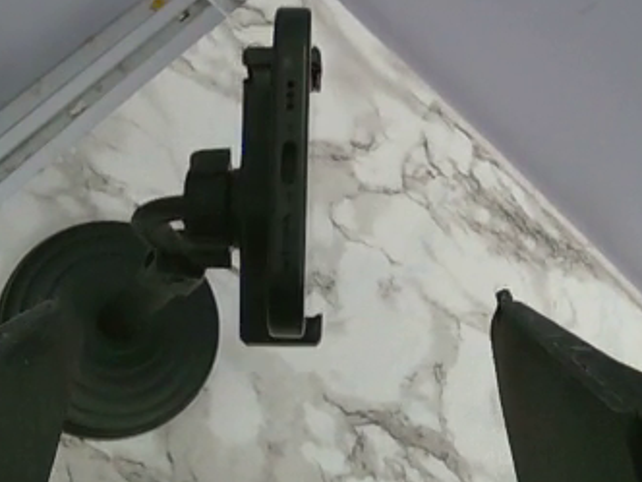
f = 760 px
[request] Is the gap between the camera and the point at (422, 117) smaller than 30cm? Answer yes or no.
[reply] No.
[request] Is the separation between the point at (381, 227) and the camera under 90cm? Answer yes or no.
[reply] Yes.
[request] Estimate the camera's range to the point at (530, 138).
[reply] 53.1cm.
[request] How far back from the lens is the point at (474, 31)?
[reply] 49.4cm.
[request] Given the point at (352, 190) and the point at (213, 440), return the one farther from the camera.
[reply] The point at (352, 190).
